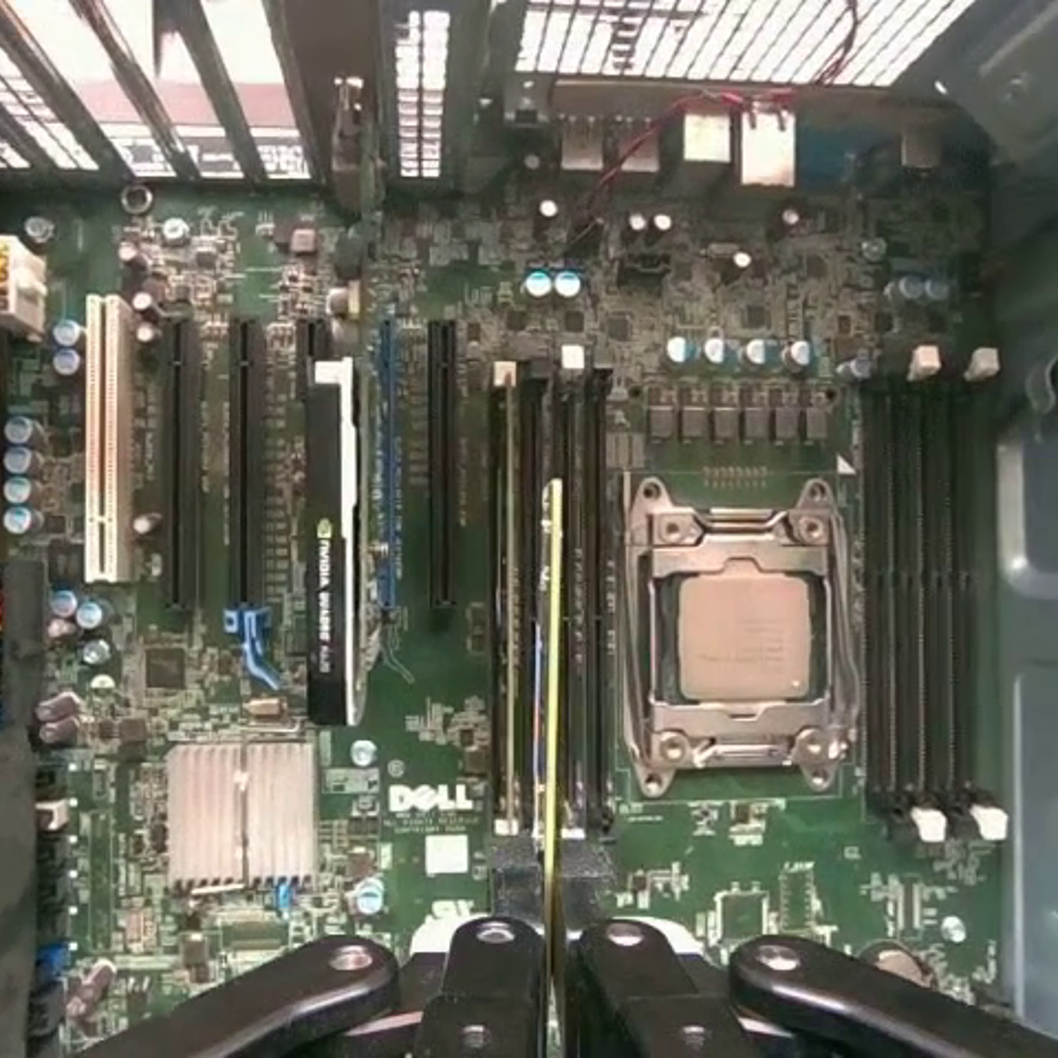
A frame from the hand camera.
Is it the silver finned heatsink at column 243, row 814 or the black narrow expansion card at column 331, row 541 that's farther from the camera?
silver finned heatsink
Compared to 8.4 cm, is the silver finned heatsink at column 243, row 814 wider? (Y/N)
N.
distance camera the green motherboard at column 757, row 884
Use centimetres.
28.6
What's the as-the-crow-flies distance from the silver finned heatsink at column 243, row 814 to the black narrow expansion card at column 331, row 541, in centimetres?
10.6
